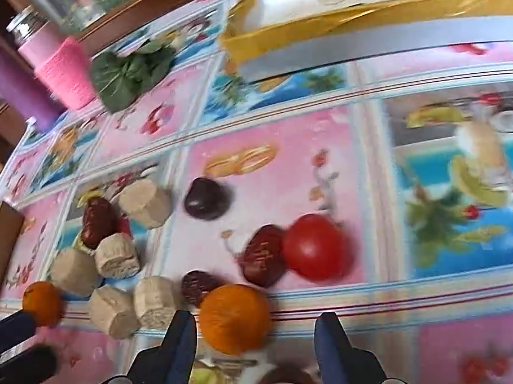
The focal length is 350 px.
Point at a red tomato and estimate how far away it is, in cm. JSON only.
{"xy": [315, 243], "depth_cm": 14.8}
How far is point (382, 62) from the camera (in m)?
0.229
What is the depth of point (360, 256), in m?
0.161
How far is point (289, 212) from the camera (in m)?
0.194
